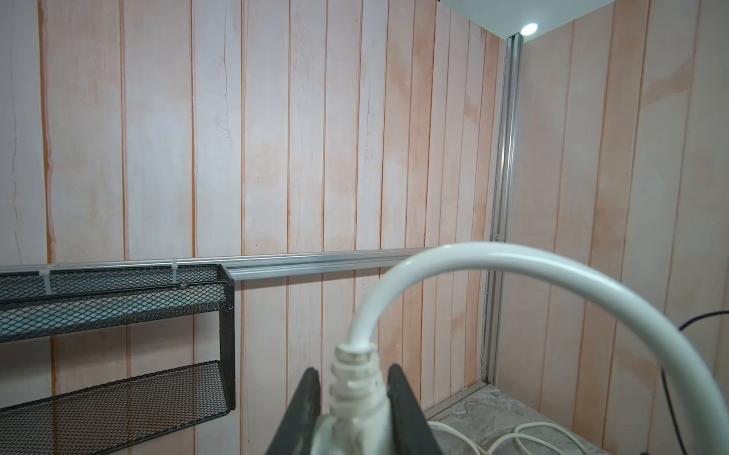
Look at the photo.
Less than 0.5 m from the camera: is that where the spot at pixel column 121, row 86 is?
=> Yes.
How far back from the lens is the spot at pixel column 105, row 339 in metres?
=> It's roughly 0.324 m from the lens.
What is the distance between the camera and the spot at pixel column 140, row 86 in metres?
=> Depth: 0.331 m.
